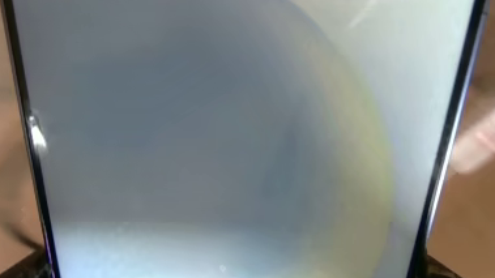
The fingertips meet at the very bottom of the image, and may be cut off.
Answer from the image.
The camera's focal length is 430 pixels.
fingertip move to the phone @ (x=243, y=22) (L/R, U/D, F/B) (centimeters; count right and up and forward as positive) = (0, 6, 0)
